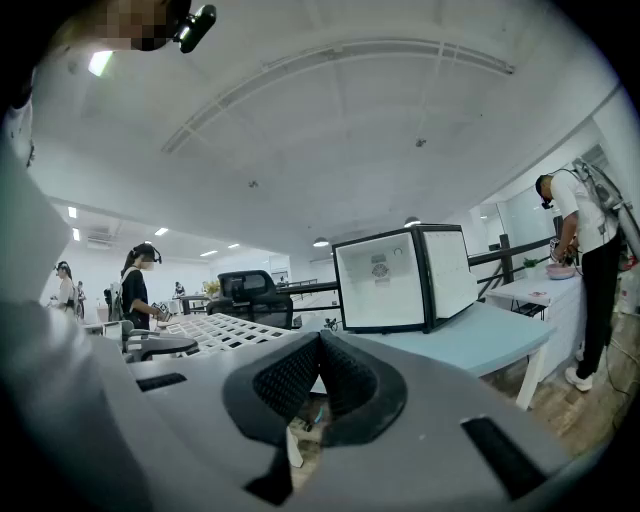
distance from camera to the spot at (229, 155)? 2.10 m.
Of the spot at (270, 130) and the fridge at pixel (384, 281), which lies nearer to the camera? The fridge at pixel (384, 281).
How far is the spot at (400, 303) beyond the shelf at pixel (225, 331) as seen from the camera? 0.54 m.
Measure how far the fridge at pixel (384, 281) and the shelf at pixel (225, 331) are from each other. 0.80 m.
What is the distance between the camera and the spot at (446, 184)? 2.85 m.
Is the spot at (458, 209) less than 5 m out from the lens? Yep.
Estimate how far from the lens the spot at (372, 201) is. 3.70 m.
